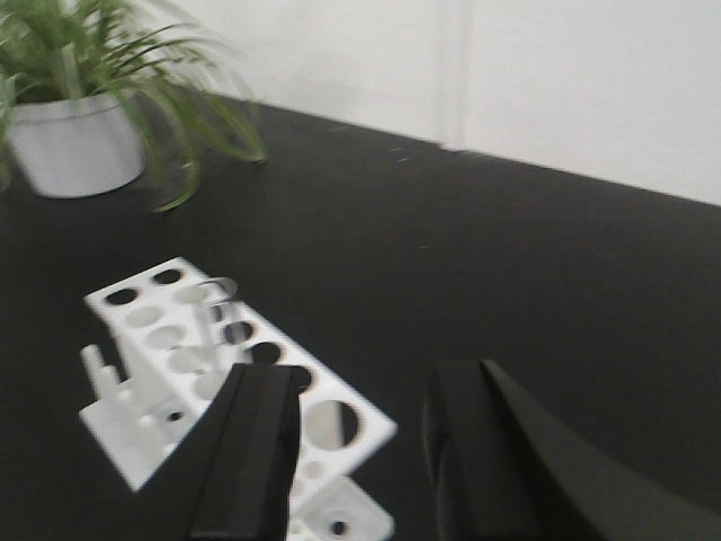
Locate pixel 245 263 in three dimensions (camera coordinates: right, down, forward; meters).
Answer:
(-0.120, 0.011, 0.574)

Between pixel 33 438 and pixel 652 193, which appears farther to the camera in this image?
pixel 652 193

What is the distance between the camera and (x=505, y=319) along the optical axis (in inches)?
19.37

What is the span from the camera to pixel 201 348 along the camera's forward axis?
0.331 meters

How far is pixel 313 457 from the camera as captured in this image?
268mm

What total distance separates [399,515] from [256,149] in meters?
0.579

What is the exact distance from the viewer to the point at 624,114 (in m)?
0.674

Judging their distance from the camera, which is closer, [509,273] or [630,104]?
[509,273]

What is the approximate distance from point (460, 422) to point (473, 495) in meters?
0.016

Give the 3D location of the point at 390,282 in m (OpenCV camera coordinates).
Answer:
(0.029, 0.029, 0.541)

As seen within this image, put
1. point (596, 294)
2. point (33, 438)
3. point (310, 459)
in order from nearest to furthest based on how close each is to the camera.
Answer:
1. point (310, 459)
2. point (33, 438)
3. point (596, 294)

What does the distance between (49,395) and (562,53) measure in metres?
0.654

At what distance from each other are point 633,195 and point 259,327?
53.6 centimetres

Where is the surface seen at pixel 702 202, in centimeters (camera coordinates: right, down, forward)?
(40.5, -6.0, 66.4)

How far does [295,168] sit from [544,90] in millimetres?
345

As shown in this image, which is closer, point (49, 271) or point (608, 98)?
point (49, 271)

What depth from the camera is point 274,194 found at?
2.320 ft

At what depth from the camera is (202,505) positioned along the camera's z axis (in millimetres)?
75

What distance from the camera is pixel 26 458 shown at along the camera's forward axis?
37.8 cm

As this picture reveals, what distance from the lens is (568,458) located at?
7.8 cm

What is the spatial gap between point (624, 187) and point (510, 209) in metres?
0.161

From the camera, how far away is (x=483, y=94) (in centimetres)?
76.9

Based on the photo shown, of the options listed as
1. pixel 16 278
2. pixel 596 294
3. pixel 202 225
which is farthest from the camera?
pixel 202 225
